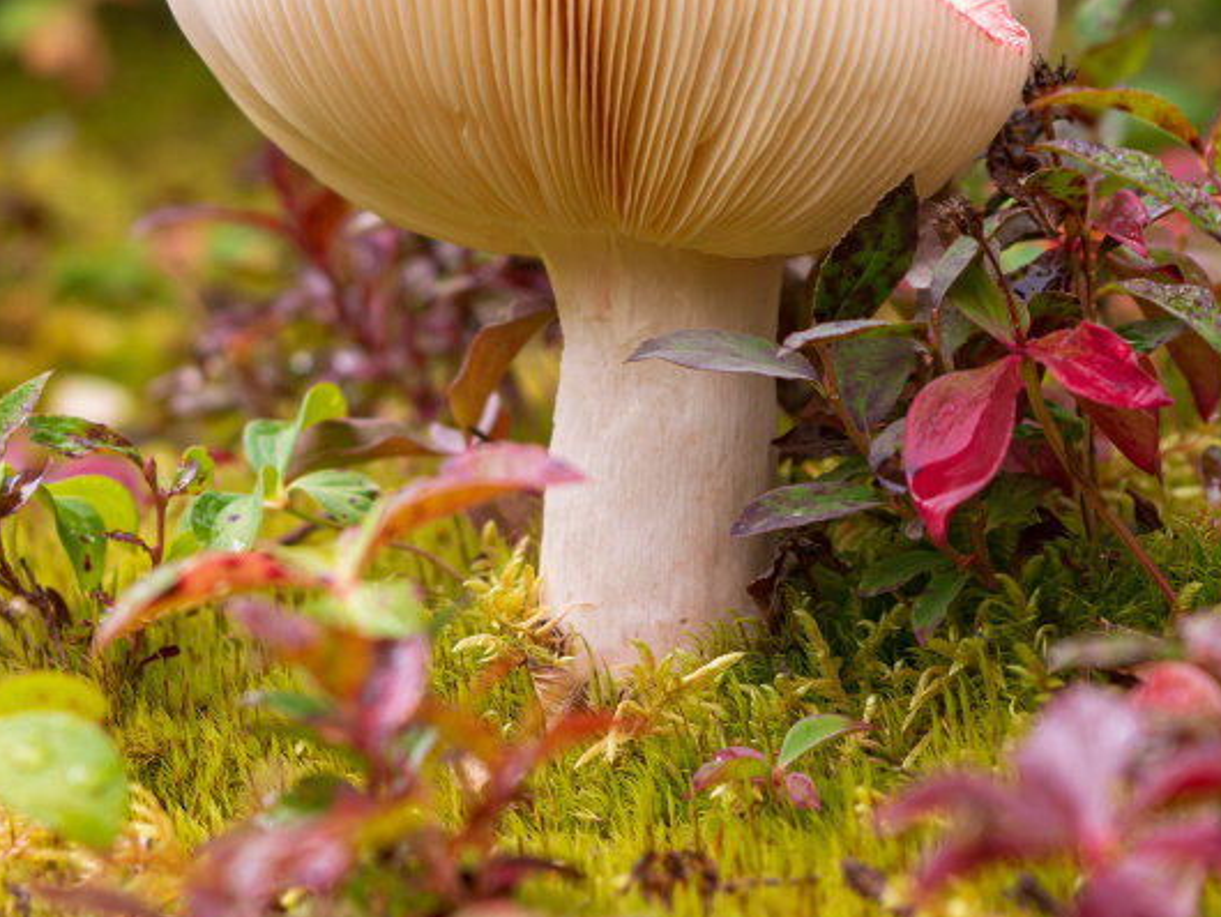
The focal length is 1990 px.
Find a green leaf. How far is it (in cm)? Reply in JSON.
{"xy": [35, 770], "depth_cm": 20.8}
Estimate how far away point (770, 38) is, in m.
0.239
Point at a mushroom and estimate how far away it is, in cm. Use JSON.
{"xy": [597, 111], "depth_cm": 25.4}
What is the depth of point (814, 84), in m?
0.244
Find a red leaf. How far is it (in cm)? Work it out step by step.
Pixel: (468, 487)
Opposite edges: (376, 519), (556, 459)
Size in pixels = √((556 − 376)² + (519 − 459)²) = 190 px
True size ≈ 2.1 cm
Depth = focal length × true size ÷ size in pixels = 1990 × 2.1 ÷ 190 = 22.0 cm
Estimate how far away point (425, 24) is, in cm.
24.3
